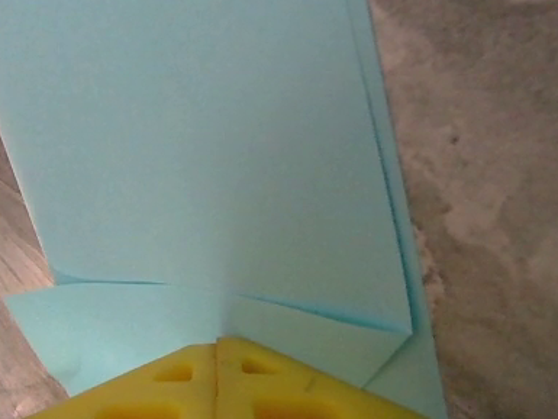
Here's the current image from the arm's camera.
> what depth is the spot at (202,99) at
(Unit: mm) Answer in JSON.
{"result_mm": 78}
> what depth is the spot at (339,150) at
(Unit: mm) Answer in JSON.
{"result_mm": 64}
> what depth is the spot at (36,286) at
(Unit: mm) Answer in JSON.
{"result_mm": 163}
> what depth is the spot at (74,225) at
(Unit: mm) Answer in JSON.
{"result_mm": 126}
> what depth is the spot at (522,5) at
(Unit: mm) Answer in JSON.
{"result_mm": 46}
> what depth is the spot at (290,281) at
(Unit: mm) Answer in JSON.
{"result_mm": 79}
